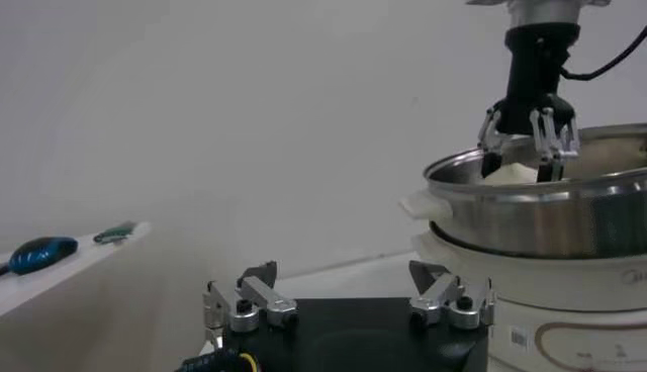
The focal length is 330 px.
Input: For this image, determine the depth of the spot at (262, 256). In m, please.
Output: About 0.743 meters.
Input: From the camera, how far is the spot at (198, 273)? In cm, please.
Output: About 74.9 centimeters.
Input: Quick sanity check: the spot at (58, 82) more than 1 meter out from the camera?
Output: Nope.
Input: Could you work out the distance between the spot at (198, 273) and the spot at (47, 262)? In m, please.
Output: About 0.322 meters.
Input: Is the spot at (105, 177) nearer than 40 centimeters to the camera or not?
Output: Nope.
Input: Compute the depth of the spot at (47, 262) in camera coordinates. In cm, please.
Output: About 45.6 centimeters.
